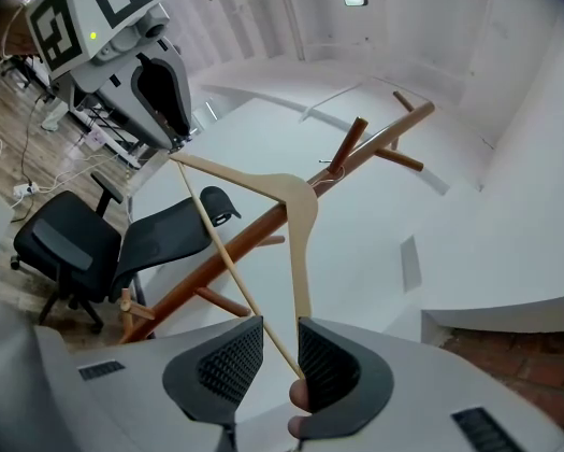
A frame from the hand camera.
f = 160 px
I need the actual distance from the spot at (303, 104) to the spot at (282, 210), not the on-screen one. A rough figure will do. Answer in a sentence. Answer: The distance separating the spot at (303, 104) and the spot at (282, 210) is roughly 1.45 meters.
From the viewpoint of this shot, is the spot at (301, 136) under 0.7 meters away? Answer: nope
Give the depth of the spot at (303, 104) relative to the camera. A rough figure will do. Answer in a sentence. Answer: Along the camera's viewing axis, the spot at (303, 104) is 1.24 meters out.
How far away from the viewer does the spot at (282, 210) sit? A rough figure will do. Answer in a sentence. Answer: The photo places the spot at (282, 210) at a depth of 0.24 meters.
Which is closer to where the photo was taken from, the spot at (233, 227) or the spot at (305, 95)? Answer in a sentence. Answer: The nearer to the camera, of the spot at (233, 227) and the spot at (305, 95), is the spot at (233, 227).
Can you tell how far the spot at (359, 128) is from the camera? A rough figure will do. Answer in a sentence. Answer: From where the picture was taken, the spot at (359, 128) is about 0.18 meters away.
